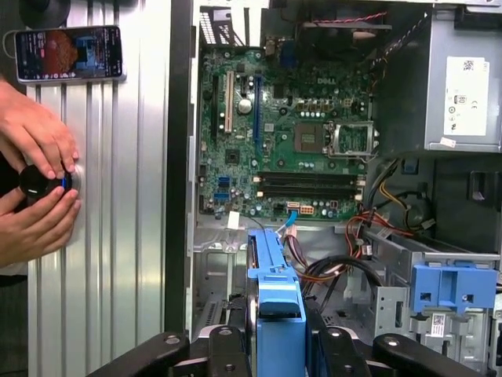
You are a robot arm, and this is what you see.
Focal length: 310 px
Report the longest visible dimension of the smartphone. Answer in m. A rough figure will do. Return JSON. Answer: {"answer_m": 0.16}
will need to grip the smartphone, how wide is it
Answer in m. A rough figure will do. Return JSON. Answer: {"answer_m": 0.08}
Determine the distance from the smartphone near column 70, row 55 to the motherboard near column 286, row 141. Answer in m. A rough figure will do. Return JSON. Answer: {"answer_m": 0.35}
Along the viewing direction, how far away is the motherboard? Answer in m. A rough figure will do. Return JSON. Answer: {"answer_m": 0.45}
